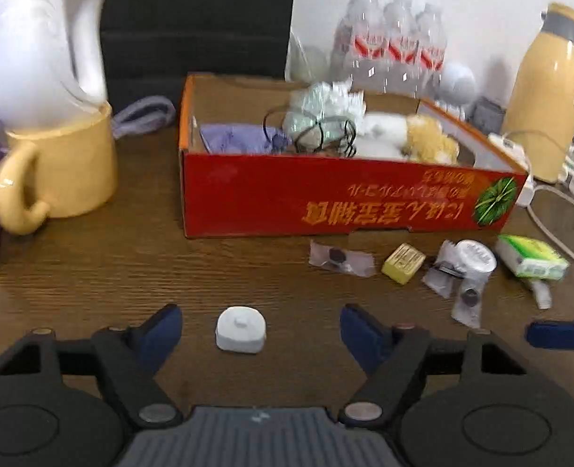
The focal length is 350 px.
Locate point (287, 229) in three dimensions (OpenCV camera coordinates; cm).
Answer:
(0.0, -0.3, 26.7)

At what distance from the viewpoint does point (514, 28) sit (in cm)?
53.5

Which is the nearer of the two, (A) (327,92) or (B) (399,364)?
(B) (399,364)

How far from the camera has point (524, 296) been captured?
25.3 cm

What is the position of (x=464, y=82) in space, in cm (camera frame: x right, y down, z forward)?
(32.1, -26.3, 52.7)

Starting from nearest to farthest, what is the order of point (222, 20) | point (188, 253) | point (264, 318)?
point (264, 318) → point (188, 253) → point (222, 20)

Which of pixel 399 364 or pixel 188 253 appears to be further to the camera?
pixel 188 253

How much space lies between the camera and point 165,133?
1.313 ft

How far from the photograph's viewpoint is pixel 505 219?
12.77 inches

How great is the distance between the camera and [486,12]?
1.673 feet

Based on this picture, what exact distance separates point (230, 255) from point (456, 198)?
0.657ft

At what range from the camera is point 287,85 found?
412mm

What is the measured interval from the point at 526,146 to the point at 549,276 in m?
0.34

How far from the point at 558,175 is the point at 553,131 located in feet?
0.34

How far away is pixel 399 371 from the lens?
76mm

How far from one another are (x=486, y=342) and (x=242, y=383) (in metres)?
0.12

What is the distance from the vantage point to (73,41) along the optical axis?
0.23 metres

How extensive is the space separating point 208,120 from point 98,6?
0.674 feet

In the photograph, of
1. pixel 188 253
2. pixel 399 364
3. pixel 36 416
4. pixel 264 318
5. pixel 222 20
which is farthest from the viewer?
pixel 222 20

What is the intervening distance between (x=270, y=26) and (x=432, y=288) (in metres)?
0.35

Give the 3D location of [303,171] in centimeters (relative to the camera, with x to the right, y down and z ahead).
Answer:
(1.1, -4.2, 23.5)

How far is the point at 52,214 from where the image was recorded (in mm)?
242

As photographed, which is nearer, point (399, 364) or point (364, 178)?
point (399, 364)
